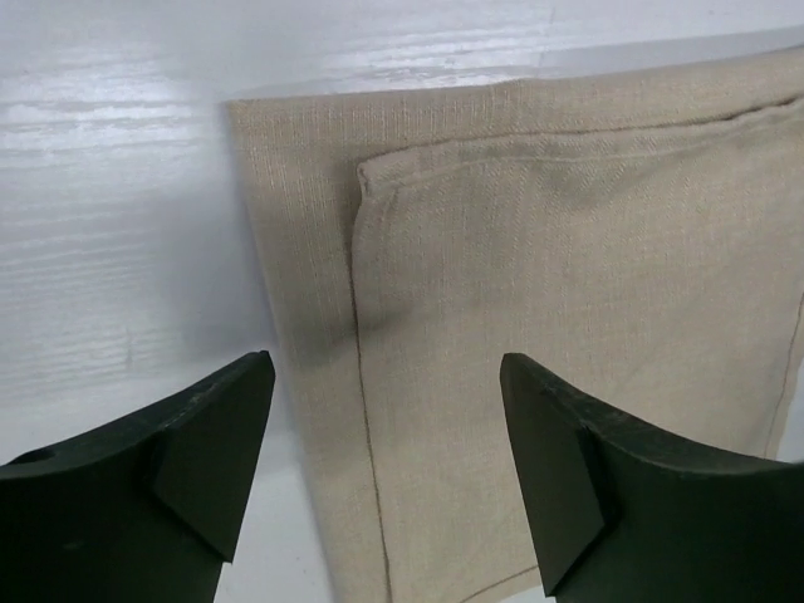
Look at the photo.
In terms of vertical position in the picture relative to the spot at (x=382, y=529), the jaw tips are further up.
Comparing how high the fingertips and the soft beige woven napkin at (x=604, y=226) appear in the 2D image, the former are lower.
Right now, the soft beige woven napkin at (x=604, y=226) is 10.6 centimeters from the gripper tips.
